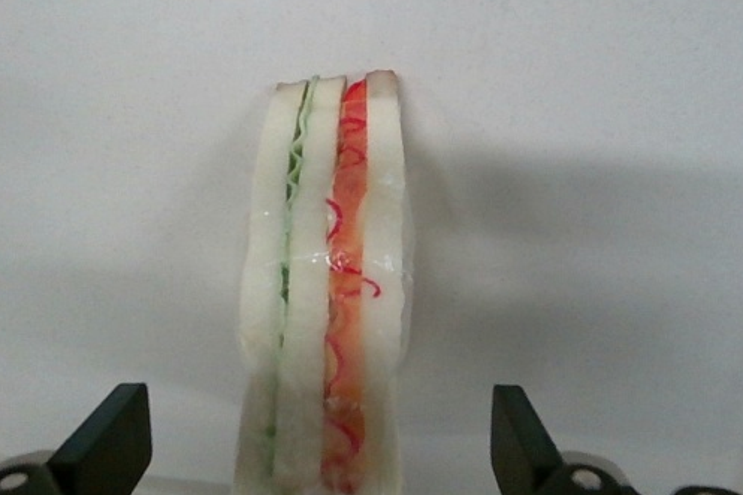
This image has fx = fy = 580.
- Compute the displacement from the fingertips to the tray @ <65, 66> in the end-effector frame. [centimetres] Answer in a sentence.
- That's 10.7 centimeters to the left, 9.6 centimeters up and 8.0 centimeters forward.
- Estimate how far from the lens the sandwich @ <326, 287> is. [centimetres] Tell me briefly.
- The depth is 16.8 centimeters.
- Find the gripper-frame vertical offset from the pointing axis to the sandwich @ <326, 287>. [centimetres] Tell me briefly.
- Move the gripper 2.8 centimeters up.
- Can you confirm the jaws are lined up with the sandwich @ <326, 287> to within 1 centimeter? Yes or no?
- No.
